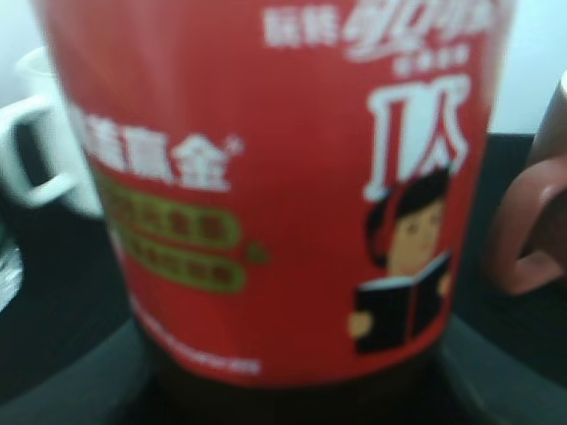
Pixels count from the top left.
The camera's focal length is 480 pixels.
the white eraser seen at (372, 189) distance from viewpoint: can't see any white eraser
